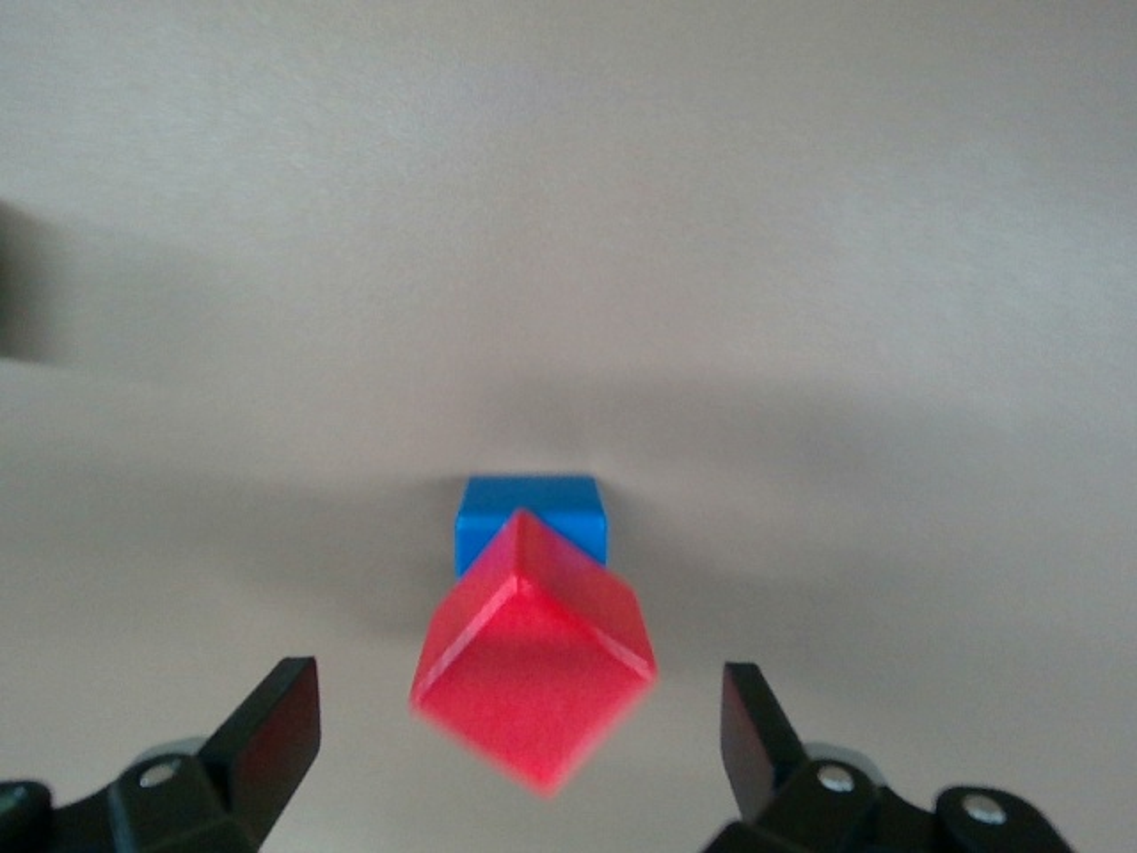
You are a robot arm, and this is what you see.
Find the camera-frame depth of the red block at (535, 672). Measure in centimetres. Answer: 18.1
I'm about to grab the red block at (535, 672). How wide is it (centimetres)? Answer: 6.3
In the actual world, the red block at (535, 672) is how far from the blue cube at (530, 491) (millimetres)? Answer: 81
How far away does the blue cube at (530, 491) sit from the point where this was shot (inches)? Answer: 9.9
